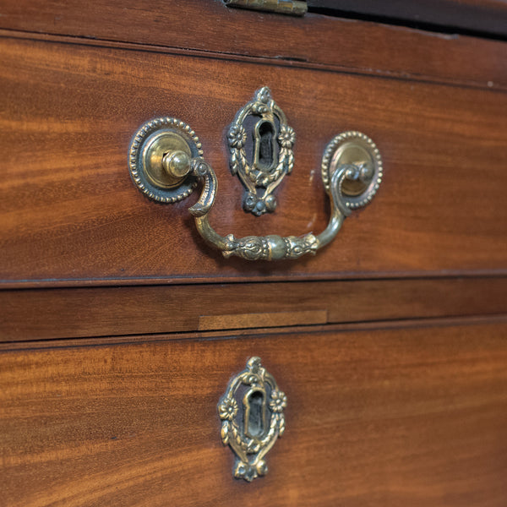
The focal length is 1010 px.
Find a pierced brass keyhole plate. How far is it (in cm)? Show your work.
Pixel: (252, 418)
Edge pixels: (248, 481), (256, 357)
Apparent size = √((256 - 248)² + (481 - 357)²) = 124 px
Real size ≈ 5.4 cm
Depth = focal length · real size / apparent size = 1010 · 5.4 / 124 = 44.0 cm
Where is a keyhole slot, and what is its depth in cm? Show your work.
Pixel: (264, 145)
Edge pixels: (264, 121), (264, 171)
Apparent size = 171 - 121 = 50 px
Real size ≈ 2.2 cm
Depth = focal length · real size / apparent size = 1010 · 2.2 / 50 = 44.4 cm
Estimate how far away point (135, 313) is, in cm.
41.8
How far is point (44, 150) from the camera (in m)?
0.393
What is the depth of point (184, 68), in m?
0.413
